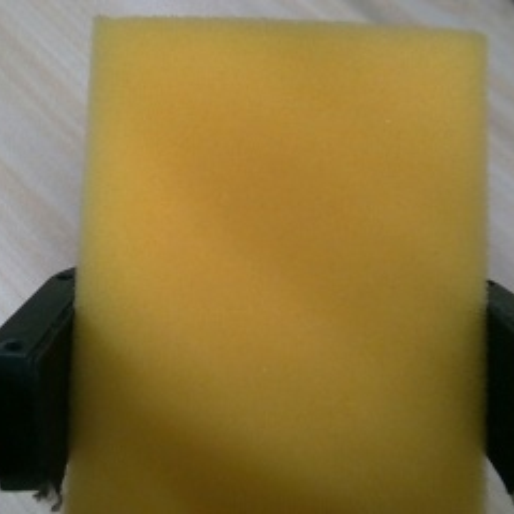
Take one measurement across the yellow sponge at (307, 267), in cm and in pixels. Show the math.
True span ≈ 6.5 cm
Edge pixels: (78, 265), (483, 270)
Span in the image = √((483 − 78)² + (270 − 265)²) = 405 px
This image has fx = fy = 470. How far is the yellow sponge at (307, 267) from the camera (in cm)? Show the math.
Distance from the camera = focal length × true span / span in the image = 470 × 6.5 / 405 = 7.5 cm
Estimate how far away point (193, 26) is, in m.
0.071
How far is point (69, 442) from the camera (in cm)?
7.5
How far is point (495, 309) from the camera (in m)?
0.076
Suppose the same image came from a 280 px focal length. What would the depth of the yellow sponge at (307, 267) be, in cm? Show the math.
Distance from the camera = focal length × true span / span in the image = 280 × 6.5 / 405 = 4.5 cm
